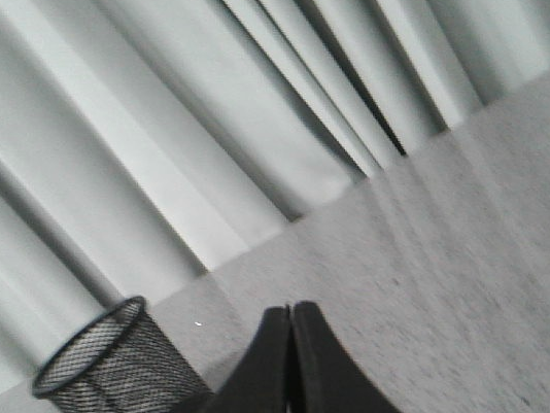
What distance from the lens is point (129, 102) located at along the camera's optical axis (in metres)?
0.590

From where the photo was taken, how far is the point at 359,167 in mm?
627

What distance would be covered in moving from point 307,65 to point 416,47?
126mm

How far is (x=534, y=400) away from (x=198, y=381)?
22.5 cm

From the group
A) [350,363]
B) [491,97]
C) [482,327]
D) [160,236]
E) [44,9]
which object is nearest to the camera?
[350,363]

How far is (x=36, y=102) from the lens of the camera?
632 mm

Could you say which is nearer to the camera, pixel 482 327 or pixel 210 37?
pixel 482 327

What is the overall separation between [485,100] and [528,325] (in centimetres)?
44.1

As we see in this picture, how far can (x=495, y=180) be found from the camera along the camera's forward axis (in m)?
0.408

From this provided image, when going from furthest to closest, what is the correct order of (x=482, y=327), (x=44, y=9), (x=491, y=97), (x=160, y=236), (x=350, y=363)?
1. (x=160, y=236)
2. (x=491, y=97)
3. (x=44, y=9)
4. (x=482, y=327)
5. (x=350, y=363)

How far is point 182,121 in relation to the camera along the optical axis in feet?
2.021

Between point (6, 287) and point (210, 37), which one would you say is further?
point (6, 287)

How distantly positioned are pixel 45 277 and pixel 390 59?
52.2 centimetres

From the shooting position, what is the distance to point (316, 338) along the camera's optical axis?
93mm

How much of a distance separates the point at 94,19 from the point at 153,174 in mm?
189

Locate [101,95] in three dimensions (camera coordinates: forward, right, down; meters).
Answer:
(0.594, -0.200, -0.129)

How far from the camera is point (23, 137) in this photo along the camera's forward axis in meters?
0.624

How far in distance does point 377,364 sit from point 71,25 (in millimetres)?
494

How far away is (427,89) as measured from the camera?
59.7 centimetres

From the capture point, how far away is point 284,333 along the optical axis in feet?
0.316

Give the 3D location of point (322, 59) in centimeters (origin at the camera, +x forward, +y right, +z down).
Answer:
(59.1, 5.6, -17.3)

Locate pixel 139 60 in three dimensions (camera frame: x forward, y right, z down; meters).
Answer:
(0.609, -0.161, -0.174)

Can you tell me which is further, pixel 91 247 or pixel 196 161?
pixel 91 247
